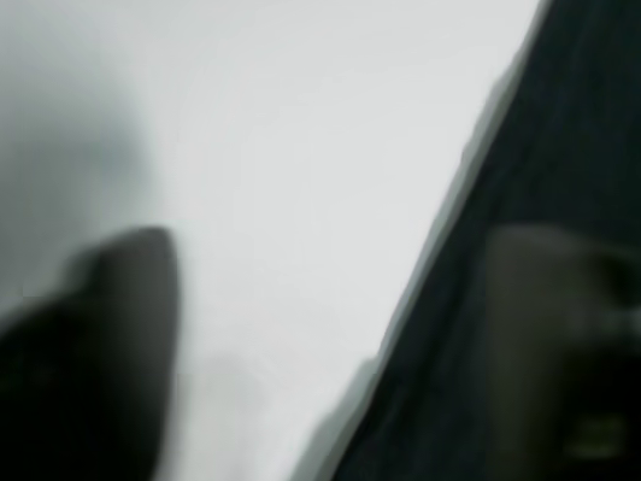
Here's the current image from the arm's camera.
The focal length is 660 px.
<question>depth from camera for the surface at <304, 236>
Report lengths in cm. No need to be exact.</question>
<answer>The depth is 22 centimetres.</answer>
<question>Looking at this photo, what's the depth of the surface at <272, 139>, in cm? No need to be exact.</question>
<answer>About 23 centimetres from the camera.</answer>
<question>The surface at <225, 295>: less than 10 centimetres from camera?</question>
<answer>No</answer>
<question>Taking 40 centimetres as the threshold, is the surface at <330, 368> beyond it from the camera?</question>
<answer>No</answer>
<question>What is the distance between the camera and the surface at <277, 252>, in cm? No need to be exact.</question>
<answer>Roughly 22 centimetres from the viewpoint.</answer>
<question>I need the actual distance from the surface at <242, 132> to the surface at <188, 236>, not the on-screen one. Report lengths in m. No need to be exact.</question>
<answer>approx 0.04 metres</answer>
